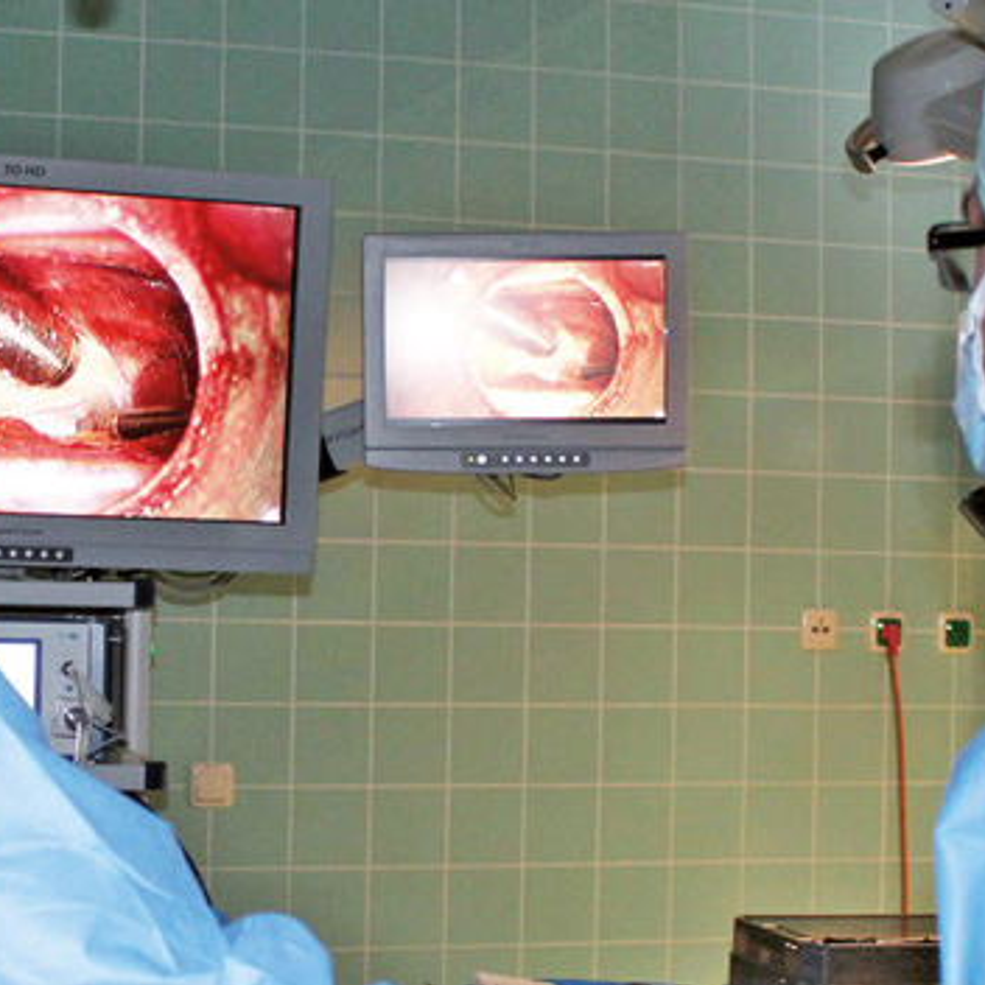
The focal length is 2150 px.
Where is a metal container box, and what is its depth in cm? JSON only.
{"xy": [835, 961], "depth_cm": 305.1}
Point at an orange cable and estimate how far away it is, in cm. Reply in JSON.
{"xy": [902, 776], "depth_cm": 451.6}
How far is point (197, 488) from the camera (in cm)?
320.8
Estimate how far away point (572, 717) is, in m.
4.33
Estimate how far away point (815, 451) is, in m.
4.46
